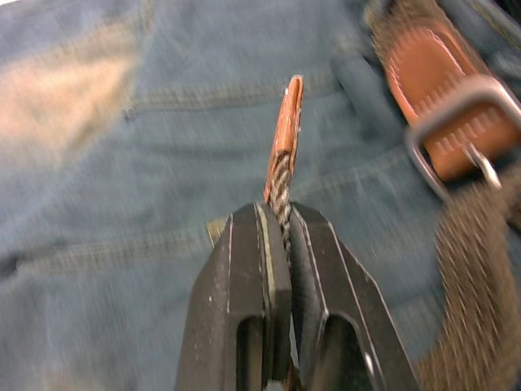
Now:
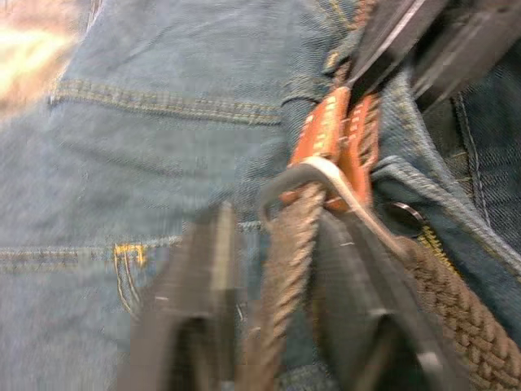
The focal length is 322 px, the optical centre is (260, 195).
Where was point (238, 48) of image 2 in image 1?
[283, 31]
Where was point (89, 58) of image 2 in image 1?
[153, 72]
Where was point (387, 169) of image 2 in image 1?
moved
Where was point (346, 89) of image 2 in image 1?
moved
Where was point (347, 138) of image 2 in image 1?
moved
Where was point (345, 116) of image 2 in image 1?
moved
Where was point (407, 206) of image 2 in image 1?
moved
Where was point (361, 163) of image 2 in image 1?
moved
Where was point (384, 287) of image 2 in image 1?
on the gripper
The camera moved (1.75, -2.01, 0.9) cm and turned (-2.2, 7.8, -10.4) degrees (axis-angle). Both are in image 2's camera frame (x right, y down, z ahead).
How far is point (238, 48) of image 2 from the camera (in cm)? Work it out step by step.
Same point in image 1: (283, 31)
Lens distortion: small
Corrected for the turn = (283, 31) rotated by (2.2, -7.8, 10.4) degrees = (270, 19)
Parallax in x = 270 - 238 = 32 px
Pixels from centre = 270 - 260 = 10 px
Depth = (focal length * move right - pixels from centre * move ahead) / parallax = (322 * 1.75 - 10 * 0.9) / 32 = (563.5 - 9) / 32 = 554.5 / 32 = 17.3 cm
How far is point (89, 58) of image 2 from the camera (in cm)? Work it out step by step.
Same point in image 1: (153, 72)
Lens distortion: small
Corrected for the turn = (153, 72) rotated by (2.2, -7.8, 10.4) degrees = (127, 28)
Parallax in x = 127 - 89 = 38 px
Pixels from centre = 127 - 260 = -133 px
Depth = (focal length * move right - pixels from centre * move ahead) / parallax = (322 * 1.75 - (-133) * 0.9) / 38 = (563.5 - (-119.7)) / 38 = 683.2 / 38 = 18.0 cm
